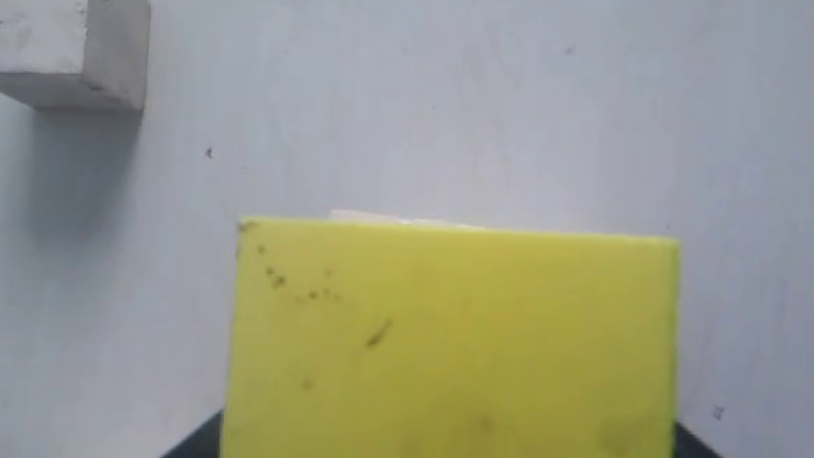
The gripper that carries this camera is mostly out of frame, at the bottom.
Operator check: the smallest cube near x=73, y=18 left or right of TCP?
That's left.
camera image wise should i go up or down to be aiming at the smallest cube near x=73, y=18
Go up to aim at the smallest cube near x=73, y=18.
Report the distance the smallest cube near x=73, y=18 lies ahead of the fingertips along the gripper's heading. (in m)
The smallest cube near x=73, y=18: 0.116 meters.
